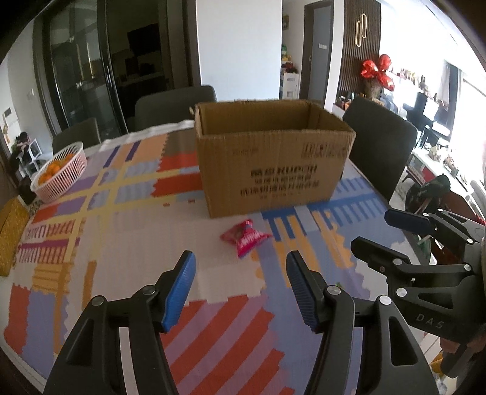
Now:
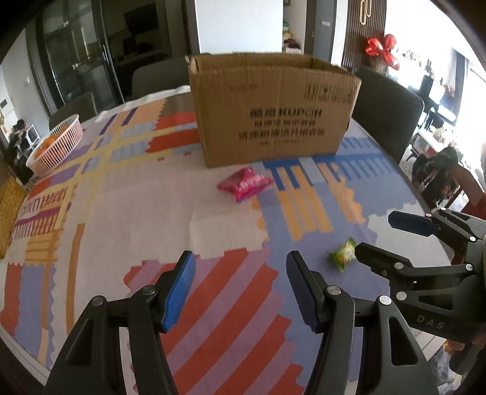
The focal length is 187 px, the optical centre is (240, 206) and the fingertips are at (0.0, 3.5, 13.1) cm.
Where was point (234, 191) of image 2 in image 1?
[235, 244]
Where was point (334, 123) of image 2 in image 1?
[328, 176]
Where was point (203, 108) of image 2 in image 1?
[208, 168]
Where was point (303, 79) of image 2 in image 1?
[301, 140]
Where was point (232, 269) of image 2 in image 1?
[234, 313]
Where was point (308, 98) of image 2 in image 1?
[305, 156]
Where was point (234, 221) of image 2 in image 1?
[235, 271]
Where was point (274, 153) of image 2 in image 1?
[272, 204]
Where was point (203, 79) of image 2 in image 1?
[208, 142]
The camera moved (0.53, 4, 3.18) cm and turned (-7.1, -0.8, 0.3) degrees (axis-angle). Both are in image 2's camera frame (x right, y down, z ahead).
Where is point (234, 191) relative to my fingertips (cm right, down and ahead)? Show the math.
Same point in image 1: (235, 244)
Lens distortion: small
Corrected for the turn = (235, 244) rotated by (7.1, 0.8, -0.3) degrees = (238, 220)
Disparity in y = 220 − 191 = 29 px
Pixels from centre = 220 − 206 = 14 px
Depth = (focal length × move down − pixels from centre × move ahead) / disparity = (187 × 4 − 14 × 3.18) / 29 = (748 − 44.52) / 29 = 703.48 / 29 = 24.3 cm
Right of the camera = (x − centre x) × depth / focal length = (234 − 240) × 24.3 / 187 = -0.8 cm
Down from the camera = (y − centre y) × depth / focal length = (191 − 206) × 24.3 / 187 = -1.9 cm
Offset = (right, down, depth) − fingertips = (-0.8, -1.9, 24.3) − (0.0, 3.5, 13.1) = (-0.8, -5.4, 11.2) cm
Is that point where the fingertips would close? no
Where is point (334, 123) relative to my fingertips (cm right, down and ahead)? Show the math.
Same point in image 1: (328, 176)
Lens distortion: too large to triangulate
Depth ≈ 23.7 cm
Right of the camera ≈ 14.1 cm
Down from the camera ≈ -12.5 cm
Offset = (right, down, depth) − fingertips = (14.1, -12.5, 23.7) − (0.0, 3.5, 13.1) = (14.1, -16.0, 10.6) cm
Is that point where the fingertips would close? no
